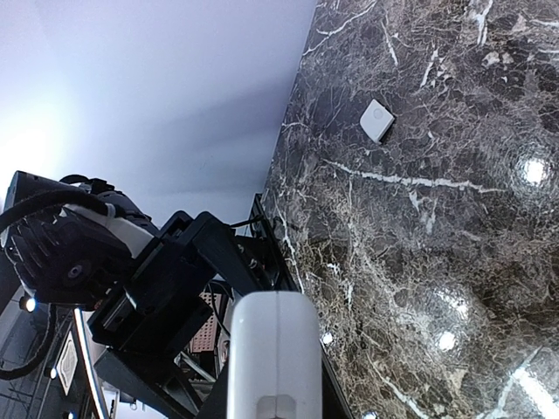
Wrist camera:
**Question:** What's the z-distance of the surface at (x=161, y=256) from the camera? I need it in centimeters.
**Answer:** 16.0

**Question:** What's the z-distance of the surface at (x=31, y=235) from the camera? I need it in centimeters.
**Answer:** 8.9

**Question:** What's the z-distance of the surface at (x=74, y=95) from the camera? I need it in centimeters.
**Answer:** 55.8

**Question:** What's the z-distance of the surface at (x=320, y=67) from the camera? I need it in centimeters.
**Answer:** 47.8

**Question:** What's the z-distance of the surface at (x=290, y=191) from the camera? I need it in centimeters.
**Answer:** 52.0

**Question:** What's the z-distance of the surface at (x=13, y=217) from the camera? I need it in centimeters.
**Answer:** 8.6

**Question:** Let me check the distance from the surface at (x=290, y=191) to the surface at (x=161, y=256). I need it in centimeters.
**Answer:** 37.7

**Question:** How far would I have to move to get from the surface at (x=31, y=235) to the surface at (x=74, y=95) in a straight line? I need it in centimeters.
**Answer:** 65.5

